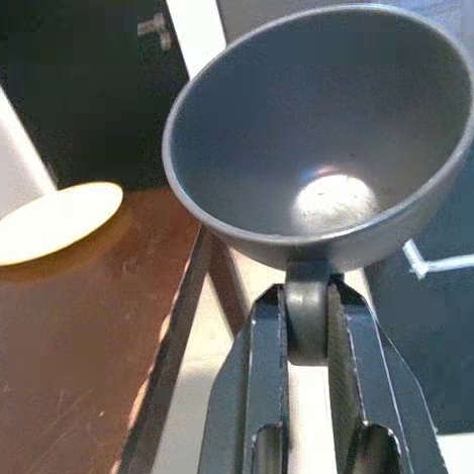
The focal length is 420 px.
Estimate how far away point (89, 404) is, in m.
0.312
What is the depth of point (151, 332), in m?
0.371
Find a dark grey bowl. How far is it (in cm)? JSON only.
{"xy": [317, 144], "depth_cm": 17.8}
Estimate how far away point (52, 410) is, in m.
0.313
